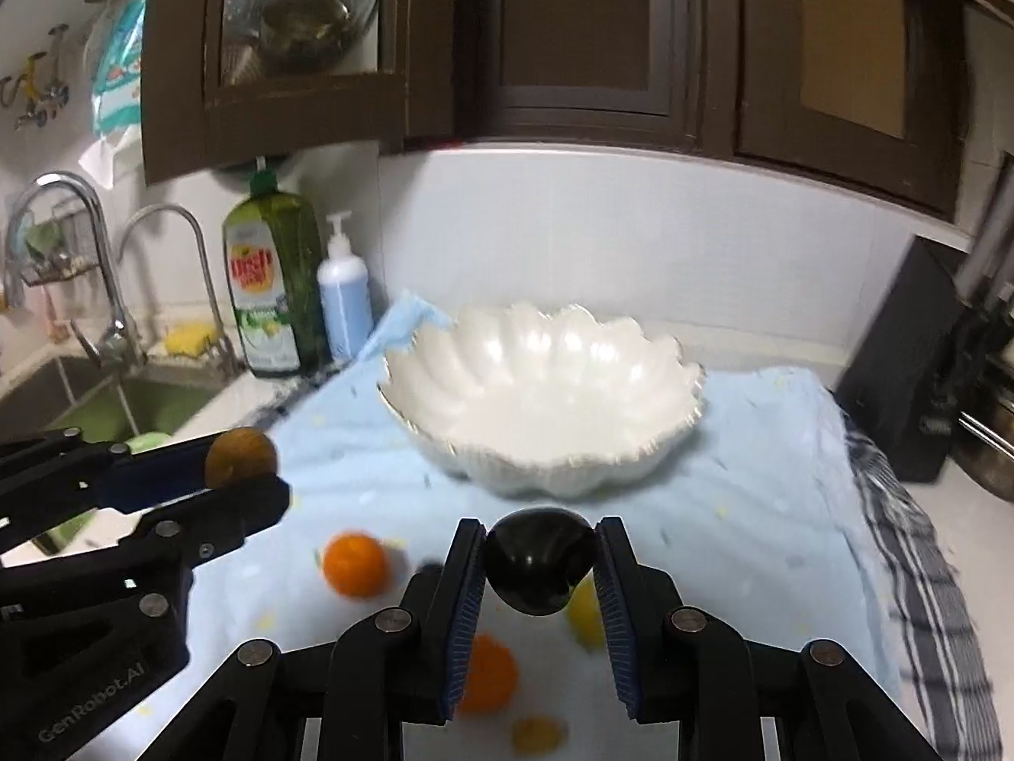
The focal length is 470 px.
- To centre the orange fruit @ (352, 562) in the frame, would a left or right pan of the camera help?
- left
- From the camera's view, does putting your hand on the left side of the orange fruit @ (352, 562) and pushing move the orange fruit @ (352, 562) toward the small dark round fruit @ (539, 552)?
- yes
